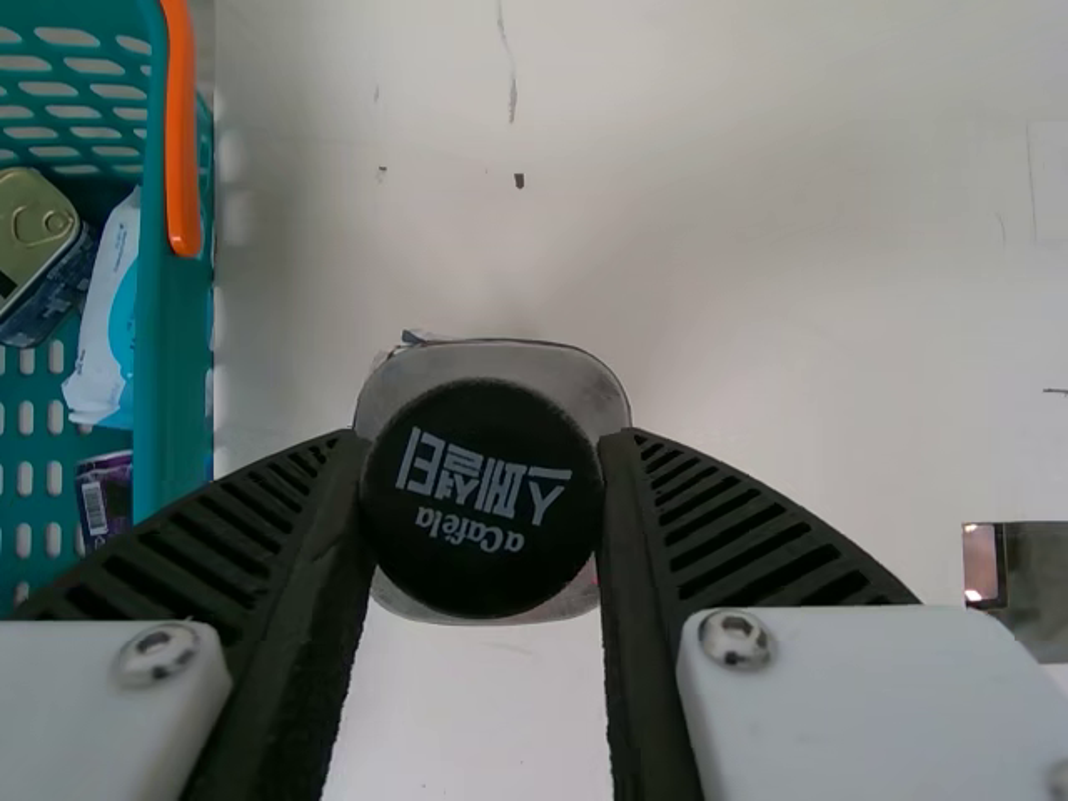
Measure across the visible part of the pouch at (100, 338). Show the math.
Actual size ≈ 11.6 cm
Edge pixels: (96, 423), (106, 222)
Size in pixels = √((106 - 96)² + (423 - 222)²) = 201 px
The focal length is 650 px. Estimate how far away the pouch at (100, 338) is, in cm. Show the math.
Distance from the camera = focal length × actual size / size in pixels = 650 × 11.6 / 201 = 37.5 cm
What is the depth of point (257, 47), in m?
0.28
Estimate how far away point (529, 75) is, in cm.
28.5
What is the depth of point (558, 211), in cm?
28.1
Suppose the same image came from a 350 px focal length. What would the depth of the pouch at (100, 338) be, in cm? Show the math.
Distance from the camera = focal length × actual size / size in pixels = 350 × 11.6 / 201 = 20.2 cm
